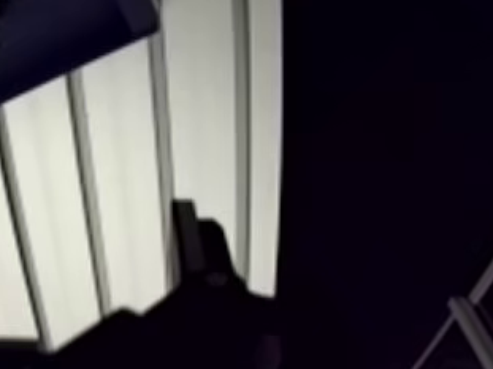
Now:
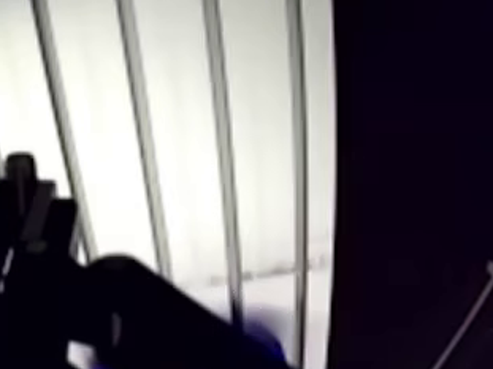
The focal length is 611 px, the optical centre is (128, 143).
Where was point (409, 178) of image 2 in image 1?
[374, 216]
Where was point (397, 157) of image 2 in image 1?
[362, 196]
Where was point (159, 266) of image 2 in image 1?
hidden
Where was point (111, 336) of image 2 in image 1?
out of view
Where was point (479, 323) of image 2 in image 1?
[437, 355]
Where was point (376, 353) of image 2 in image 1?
out of view
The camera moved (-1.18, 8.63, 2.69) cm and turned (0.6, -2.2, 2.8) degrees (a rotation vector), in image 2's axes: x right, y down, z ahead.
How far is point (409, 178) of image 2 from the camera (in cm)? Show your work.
Match in image 1: (374, 216)
Lens distortion: too large to triangulate
Estimated depth: about 148.4 cm
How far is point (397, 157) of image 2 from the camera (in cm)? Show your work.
Match in image 1: (362, 196)
Lens distortion: too large to triangulate
Estimated depth: about 145.6 cm
